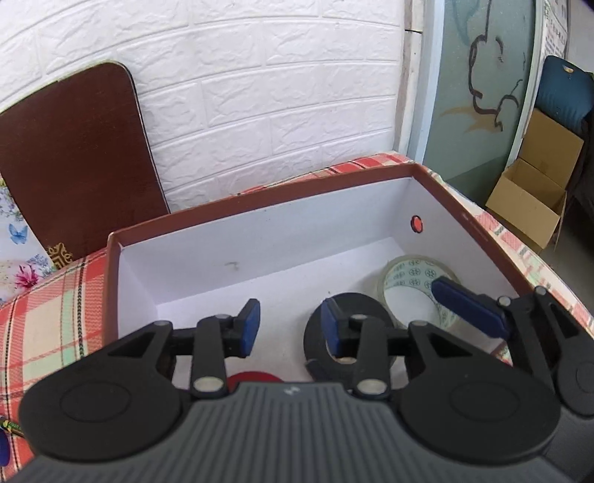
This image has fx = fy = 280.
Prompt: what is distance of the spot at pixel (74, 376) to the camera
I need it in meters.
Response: 0.051

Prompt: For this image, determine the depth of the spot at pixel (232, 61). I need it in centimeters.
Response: 30.6

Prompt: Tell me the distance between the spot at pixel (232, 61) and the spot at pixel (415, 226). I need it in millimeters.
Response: 307

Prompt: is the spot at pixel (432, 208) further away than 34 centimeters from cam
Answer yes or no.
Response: No

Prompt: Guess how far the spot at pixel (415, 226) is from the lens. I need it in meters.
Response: 0.270

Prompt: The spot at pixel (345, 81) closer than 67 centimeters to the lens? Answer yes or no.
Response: Yes

